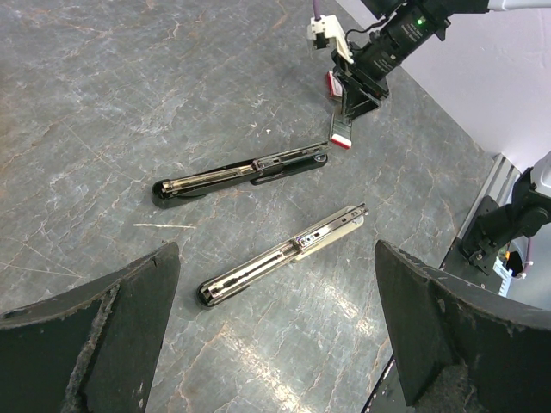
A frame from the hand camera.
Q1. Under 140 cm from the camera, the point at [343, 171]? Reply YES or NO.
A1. YES

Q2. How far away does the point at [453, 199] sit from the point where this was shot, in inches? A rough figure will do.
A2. 26 in

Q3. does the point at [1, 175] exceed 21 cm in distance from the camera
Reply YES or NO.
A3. YES

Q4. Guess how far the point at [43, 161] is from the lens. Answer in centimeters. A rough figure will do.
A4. 37 cm

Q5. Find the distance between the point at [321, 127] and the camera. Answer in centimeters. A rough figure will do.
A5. 59 cm

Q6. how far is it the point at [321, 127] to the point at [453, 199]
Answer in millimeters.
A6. 306 mm

